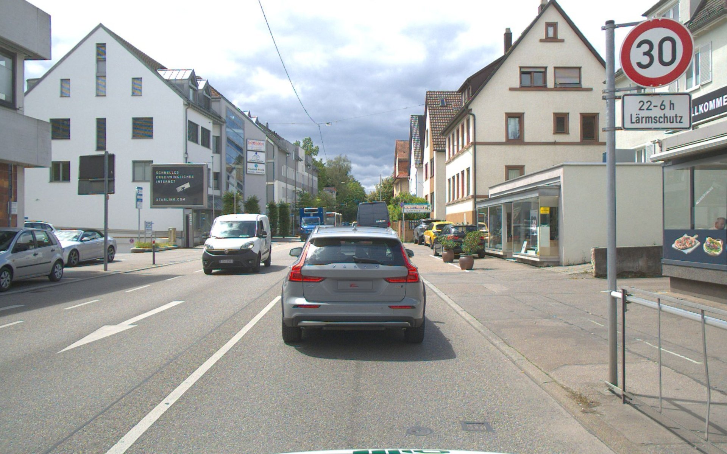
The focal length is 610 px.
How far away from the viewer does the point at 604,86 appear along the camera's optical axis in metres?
34.9

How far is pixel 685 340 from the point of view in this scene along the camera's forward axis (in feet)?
25.8

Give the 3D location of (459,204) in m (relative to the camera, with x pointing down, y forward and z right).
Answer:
(-1.14, 39.40, 5.79)

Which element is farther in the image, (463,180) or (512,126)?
(463,180)

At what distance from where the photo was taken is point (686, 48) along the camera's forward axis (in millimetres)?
5244

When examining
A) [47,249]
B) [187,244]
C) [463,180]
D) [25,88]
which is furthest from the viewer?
[187,244]

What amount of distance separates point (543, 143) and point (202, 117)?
29784mm

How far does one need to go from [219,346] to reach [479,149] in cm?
2872

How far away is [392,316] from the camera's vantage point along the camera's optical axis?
23.2 ft

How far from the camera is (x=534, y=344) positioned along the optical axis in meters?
7.78

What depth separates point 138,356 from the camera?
717cm

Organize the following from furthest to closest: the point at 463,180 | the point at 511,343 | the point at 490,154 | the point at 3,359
1. the point at 463,180
2. the point at 490,154
3. the point at 511,343
4. the point at 3,359

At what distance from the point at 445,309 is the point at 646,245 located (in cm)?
802

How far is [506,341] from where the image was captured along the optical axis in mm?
7996

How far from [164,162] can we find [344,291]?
4363 centimetres

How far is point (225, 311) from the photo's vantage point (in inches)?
427

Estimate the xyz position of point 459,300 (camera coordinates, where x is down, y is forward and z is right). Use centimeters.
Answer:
(150, 1239, 184)

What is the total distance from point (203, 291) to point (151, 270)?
360 inches

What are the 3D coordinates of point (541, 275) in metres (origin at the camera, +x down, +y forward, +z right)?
(1.39, 16.88, 4.74)

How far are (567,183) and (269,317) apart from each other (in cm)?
1251

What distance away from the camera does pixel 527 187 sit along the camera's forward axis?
23.7m

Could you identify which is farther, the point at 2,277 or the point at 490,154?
the point at 490,154

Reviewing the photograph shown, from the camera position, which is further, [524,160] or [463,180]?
[463,180]
